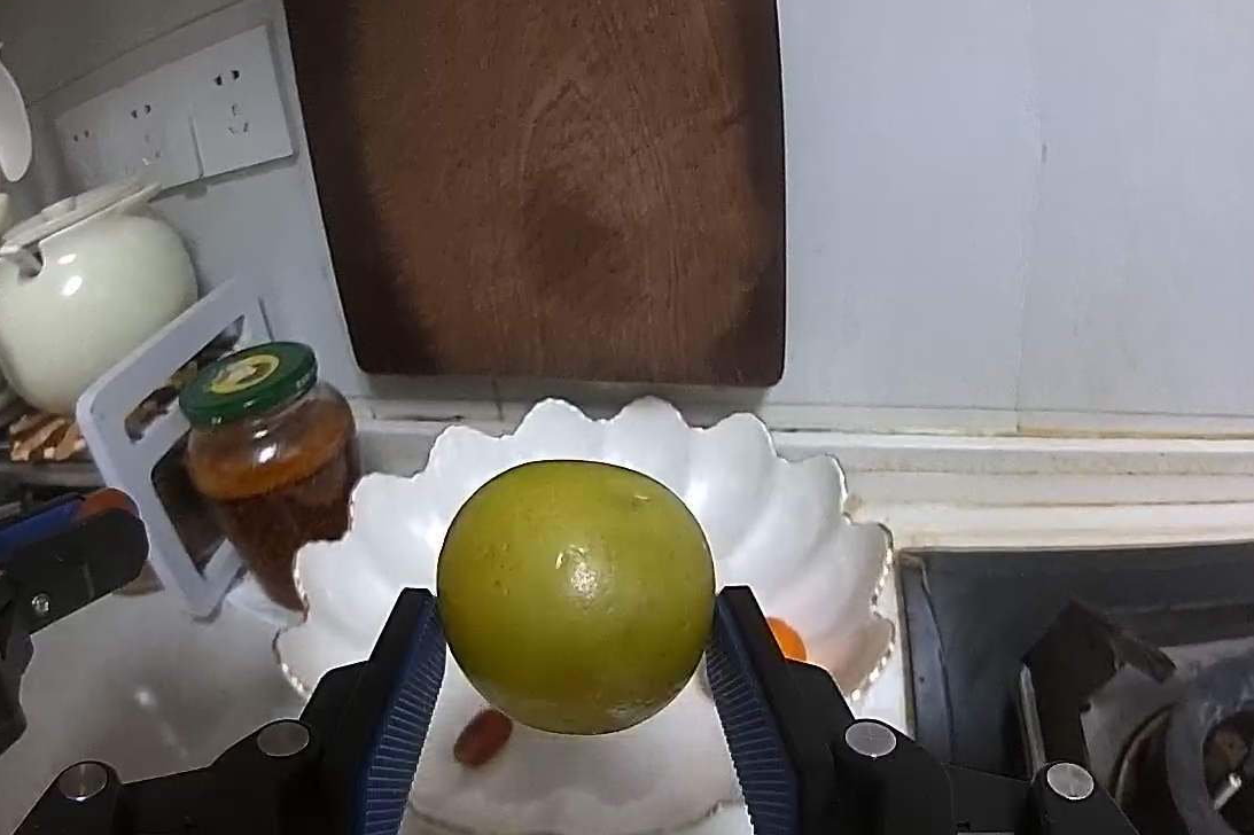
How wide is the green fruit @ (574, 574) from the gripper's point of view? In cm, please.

about 4.4 cm

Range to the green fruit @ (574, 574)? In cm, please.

about 10.2 cm

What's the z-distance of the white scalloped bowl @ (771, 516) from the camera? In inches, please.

about 14.8 in

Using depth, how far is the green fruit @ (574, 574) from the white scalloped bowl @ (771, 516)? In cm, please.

about 29.8 cm

